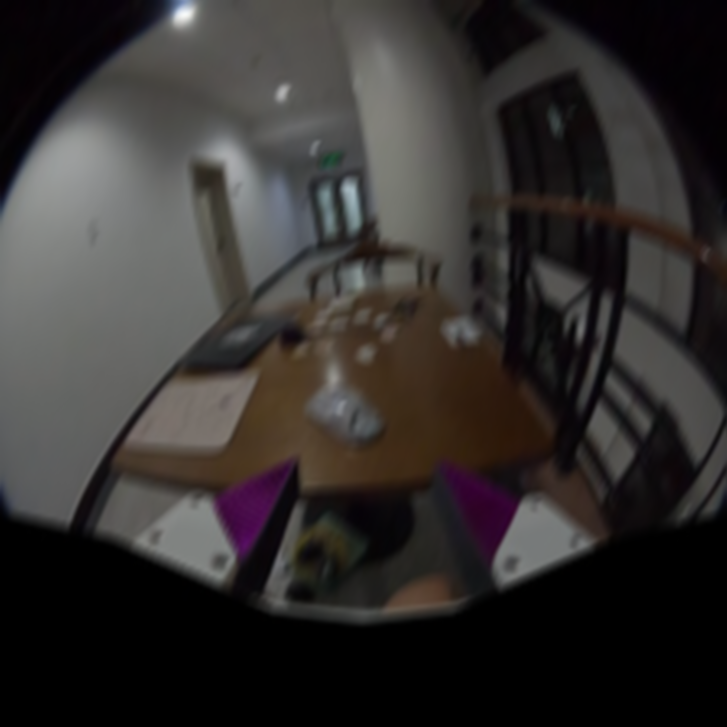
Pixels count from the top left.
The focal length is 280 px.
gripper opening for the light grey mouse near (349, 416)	5.6 centimetres.
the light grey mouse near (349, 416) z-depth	35.9 centimetres.
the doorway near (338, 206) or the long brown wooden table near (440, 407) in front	The long brown wooden table.
